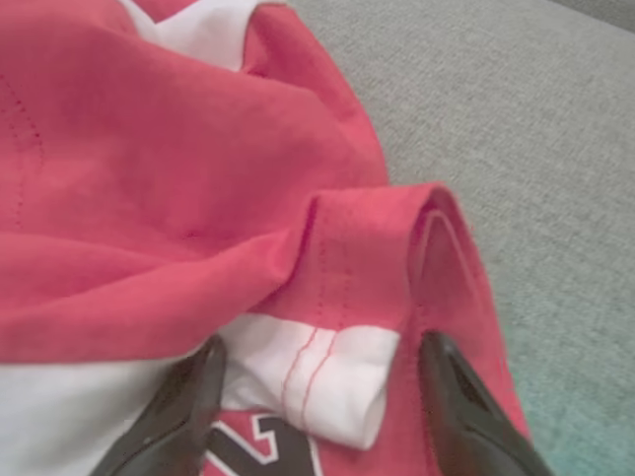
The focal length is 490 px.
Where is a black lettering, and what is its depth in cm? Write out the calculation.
Location: (264, 462)
Edges: (223, 468), (313, 445)
Span in pixels = sqrt((313 - 223)^2 + (468 - 445)^2) = 93 px
Real span ≈ 1.7 cm
Depth = focal length * real span / span in pixels = 490 * 1.7 / 93 = 9.0 cm
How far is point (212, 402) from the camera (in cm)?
9.0
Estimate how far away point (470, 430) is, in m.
0.081
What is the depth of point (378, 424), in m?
0.089
